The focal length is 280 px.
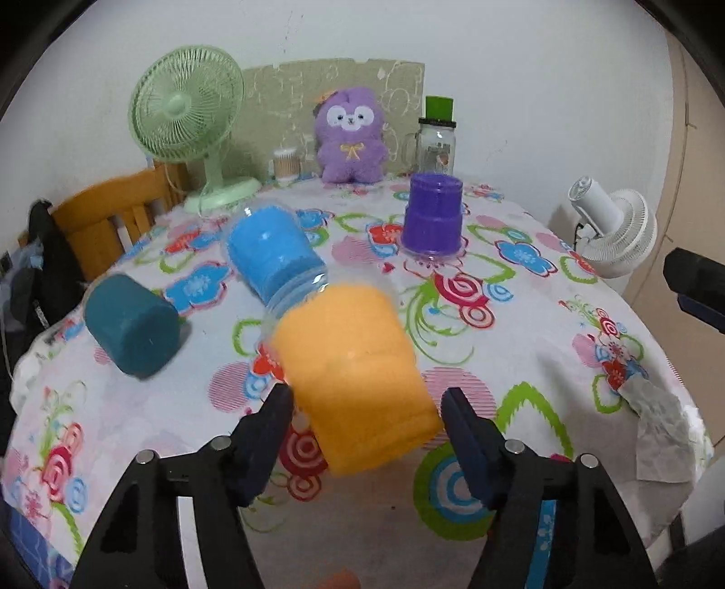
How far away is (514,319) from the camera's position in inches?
8.19

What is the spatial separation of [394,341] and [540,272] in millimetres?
243

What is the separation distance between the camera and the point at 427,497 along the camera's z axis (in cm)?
11.3

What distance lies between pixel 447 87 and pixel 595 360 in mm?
623

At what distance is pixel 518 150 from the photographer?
1.804 ft

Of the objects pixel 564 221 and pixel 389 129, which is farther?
pixel 564 221

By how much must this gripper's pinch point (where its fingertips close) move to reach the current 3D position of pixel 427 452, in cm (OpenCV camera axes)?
(3.3, 3.7, 0.1)

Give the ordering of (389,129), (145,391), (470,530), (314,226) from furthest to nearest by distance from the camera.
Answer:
1. (389,129)
2. (314,226)
3. (145,391)
4. (470,530)

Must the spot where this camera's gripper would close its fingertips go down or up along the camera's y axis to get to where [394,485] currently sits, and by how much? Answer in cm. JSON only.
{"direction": "down", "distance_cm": 4.8}

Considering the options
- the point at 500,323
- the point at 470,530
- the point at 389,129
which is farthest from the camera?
the point at 389,129

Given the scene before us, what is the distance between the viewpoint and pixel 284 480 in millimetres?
119

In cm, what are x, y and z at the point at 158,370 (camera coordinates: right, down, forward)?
(-15.6, 4.1, 16.6)

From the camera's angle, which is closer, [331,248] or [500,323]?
[500,323]

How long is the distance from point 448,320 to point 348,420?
13.4 centimetres

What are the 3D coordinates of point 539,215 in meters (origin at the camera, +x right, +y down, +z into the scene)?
(0.523, -0.302, 0.674)

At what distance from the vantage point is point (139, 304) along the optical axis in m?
0.146

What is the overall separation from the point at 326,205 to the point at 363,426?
373mm

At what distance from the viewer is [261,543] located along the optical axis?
92mm

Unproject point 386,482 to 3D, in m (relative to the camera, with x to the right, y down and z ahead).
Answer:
(0.011, 0.082, 0.120)

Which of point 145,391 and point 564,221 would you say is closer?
point 145,391

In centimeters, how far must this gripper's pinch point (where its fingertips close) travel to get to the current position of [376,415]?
3.1

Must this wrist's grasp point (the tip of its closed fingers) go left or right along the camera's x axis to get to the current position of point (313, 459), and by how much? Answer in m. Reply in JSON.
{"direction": "left", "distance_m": 0.026}

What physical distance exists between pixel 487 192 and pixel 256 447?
0.604 m

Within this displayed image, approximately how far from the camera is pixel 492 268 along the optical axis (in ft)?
0.876

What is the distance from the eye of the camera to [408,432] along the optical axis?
0.327 feet

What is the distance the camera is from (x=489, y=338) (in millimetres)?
193

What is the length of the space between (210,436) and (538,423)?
196 mm
